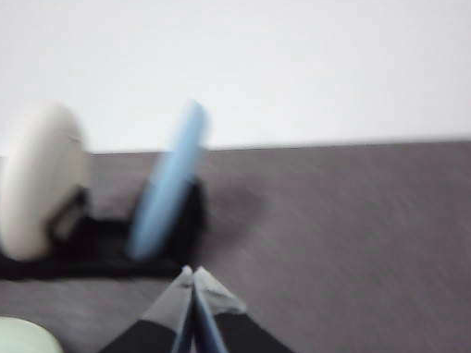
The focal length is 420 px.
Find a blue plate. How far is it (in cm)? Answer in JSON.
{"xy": [165, 193], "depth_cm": 40.4}
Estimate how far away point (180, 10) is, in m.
0.701
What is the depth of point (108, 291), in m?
0.476
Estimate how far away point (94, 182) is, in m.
0.748
